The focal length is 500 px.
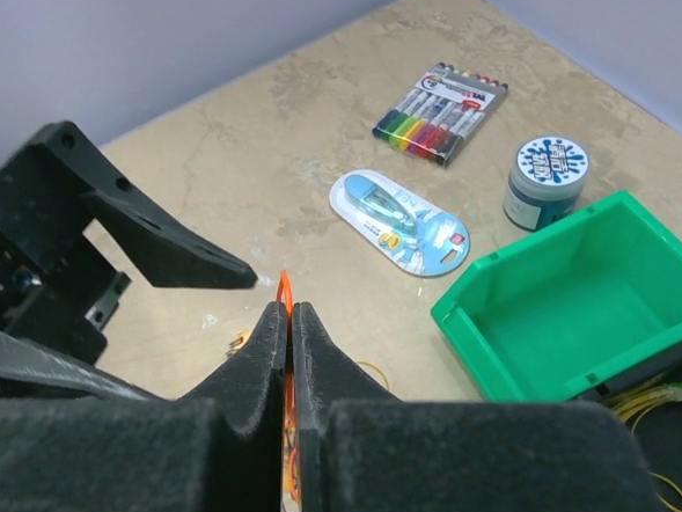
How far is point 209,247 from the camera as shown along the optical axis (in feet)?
0.792

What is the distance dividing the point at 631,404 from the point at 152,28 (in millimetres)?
676

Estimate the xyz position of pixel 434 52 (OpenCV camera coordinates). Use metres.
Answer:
(0.122, -0.268, 0.677)

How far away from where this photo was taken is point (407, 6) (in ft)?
2.432

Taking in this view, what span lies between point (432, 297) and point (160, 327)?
0.916ft

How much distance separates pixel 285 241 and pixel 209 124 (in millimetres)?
233

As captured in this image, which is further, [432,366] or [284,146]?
[284,146]

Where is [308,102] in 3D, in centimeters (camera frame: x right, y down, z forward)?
(-4.4, -20.1, 66.0)

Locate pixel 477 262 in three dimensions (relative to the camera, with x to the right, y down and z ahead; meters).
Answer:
(0.108, 0.005, 0.414)

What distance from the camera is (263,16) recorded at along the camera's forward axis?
72.0 centimetres

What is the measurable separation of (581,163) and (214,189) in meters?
0.392

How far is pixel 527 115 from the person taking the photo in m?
0.595

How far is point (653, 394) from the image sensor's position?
39.2 centimetres

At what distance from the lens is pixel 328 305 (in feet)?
1.640

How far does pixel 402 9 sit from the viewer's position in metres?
0.739

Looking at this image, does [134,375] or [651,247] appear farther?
[134,375]

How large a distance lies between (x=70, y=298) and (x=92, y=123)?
1.806 ft

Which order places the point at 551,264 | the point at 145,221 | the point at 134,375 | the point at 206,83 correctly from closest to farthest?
the point at 145,221 → the point at 551,264 → the point at 134,375 → the point at 206,83

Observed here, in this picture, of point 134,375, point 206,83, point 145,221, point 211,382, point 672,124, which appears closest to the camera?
point 211,382

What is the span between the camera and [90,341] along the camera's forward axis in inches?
9.70

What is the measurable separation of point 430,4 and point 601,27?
243 mm

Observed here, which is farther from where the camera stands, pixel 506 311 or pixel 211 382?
pixel 506 311

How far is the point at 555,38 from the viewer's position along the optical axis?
65.0 centimetres
